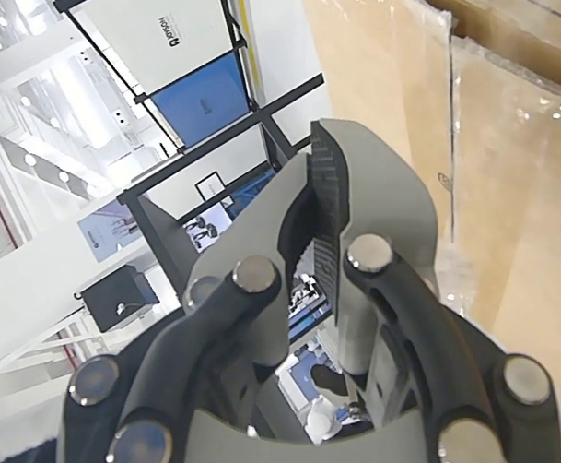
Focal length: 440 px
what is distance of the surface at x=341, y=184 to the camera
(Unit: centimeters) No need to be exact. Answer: Roughly 10 centimeters.
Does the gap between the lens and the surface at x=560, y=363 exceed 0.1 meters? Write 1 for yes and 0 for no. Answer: 1
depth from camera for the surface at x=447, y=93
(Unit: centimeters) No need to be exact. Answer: Somewhere near 15 centimeters.
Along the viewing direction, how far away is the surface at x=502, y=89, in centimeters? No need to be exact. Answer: Depth: 12 centimeters.
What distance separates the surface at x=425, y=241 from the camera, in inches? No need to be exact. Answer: About 4 inches from the camera.
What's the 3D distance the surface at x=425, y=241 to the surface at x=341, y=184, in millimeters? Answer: 22 millimeters
